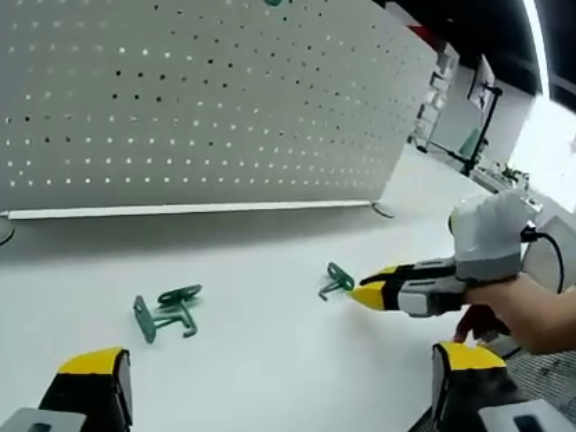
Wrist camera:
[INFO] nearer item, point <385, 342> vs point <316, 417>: Point <316, 417>
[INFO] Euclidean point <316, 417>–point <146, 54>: 15.0 in
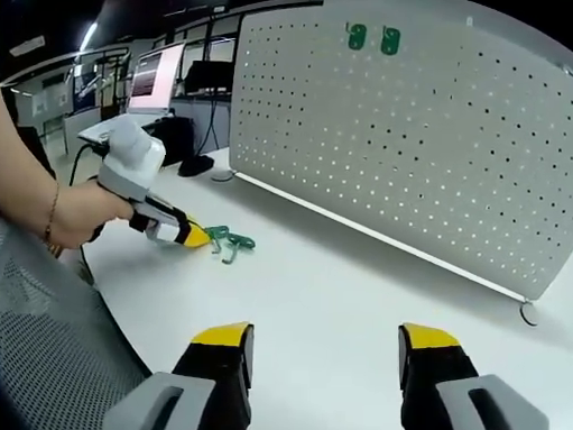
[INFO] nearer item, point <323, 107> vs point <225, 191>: Point <323, 107>
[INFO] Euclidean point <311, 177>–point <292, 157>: 2.1 in
